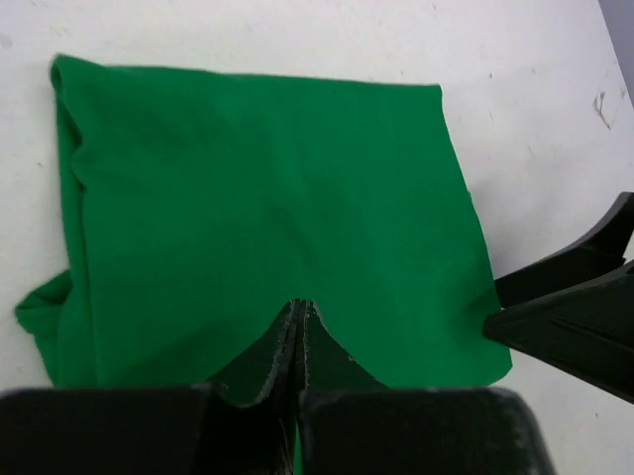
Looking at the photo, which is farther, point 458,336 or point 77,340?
point 458,336

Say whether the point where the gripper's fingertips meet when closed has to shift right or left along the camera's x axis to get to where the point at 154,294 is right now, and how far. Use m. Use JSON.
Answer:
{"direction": "left", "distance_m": 0.071}

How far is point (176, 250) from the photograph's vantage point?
0.617ft

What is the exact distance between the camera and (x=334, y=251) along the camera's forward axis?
232 mm

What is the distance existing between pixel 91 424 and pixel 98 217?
0.168 m

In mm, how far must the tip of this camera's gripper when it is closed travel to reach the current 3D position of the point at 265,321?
63

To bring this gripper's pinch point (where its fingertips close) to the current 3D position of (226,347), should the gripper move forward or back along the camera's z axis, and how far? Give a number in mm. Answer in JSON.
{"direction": "forward", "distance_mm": 43}

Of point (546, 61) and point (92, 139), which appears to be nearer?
point (92, 139)

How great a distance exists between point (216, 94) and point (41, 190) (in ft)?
0.322

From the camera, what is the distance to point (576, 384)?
0.367 m

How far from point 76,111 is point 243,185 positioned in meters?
0.083

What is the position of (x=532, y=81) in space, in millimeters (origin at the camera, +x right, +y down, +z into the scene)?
(218, -166, 398)

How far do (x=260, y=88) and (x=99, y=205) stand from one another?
0.112 meters

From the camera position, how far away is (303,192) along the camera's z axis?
22.9cm

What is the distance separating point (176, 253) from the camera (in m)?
0.188

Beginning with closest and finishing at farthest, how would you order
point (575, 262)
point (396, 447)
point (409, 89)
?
point (396, 447), point (575, 262), point (409, 89)

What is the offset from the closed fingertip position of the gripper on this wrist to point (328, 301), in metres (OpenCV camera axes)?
(0.011, 0.011, 0.076)

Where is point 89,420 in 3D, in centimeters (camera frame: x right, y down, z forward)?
(-1.9, 1.5, 3.2)

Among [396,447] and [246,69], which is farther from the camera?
[246,69]

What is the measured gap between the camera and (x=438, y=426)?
3.2cm

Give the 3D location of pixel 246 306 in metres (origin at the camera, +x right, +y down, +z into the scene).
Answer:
(-0.040, 0.034, 0.200)

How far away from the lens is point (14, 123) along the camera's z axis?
0.579 feet

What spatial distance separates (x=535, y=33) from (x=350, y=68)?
0.885ft

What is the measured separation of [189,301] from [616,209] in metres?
0.278

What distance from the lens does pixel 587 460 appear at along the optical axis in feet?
1.182

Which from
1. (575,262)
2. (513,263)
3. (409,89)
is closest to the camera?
(575,262)

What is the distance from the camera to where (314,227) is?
8.99 inches
